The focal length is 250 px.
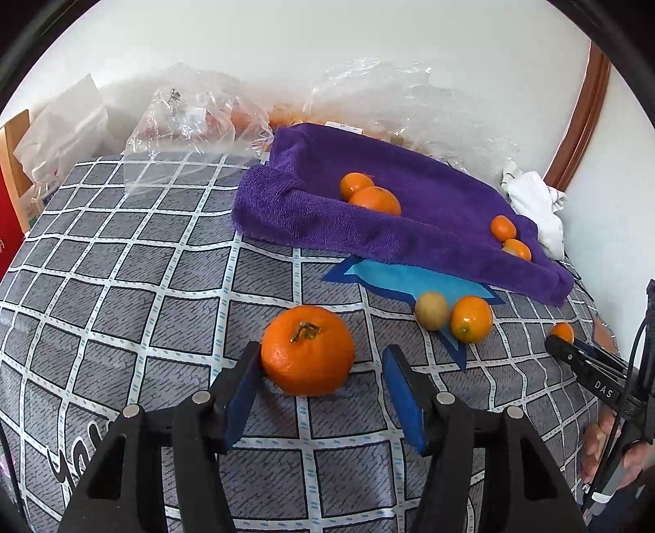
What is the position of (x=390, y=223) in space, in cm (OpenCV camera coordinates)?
(4.6, -4.2, 16.5)

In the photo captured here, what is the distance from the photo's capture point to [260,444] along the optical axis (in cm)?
9.0

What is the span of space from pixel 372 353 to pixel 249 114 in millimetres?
295

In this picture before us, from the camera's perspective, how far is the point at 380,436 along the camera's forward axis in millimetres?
102

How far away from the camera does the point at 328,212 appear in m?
0.16

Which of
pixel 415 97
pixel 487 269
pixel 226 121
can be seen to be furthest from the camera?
pixel 415 97

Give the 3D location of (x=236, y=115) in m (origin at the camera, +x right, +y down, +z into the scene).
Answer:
(-0.105, -0.202, 0.239)

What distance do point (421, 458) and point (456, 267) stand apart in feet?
0.50

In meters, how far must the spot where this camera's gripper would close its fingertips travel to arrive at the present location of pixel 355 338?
0.02

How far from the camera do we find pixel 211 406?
0.07m

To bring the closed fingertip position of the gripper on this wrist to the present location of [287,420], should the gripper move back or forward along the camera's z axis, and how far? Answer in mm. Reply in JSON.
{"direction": "back", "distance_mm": 31}

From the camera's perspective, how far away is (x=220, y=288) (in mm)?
134

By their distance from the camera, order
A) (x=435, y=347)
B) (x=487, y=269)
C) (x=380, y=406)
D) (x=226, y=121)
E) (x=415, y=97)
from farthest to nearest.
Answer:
(x=415, y=97)
(x=226, y=121)
(x=487, y=269)
(x=435, y=347)
(x=380, y=406)

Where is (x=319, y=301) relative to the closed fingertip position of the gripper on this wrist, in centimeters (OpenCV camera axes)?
(-0.2, -2.4, 2.1)

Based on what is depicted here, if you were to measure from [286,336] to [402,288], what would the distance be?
0.346 ft

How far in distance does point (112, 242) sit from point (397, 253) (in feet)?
0.71

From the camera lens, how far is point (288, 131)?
221mm

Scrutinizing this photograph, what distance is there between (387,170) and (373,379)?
0.919 ft

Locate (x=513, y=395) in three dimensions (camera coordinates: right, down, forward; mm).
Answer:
(140, 82, 131)

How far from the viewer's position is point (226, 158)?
22.9 cm

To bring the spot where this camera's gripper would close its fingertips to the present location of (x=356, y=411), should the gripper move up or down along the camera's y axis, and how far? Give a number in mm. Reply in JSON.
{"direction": "down", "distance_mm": 26}

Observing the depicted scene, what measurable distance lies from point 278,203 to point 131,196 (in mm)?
158

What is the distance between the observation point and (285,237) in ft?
0.55

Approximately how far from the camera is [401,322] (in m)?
0.15

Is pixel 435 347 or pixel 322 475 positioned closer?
pixel 322 475

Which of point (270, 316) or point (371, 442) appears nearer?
point (371, 442)
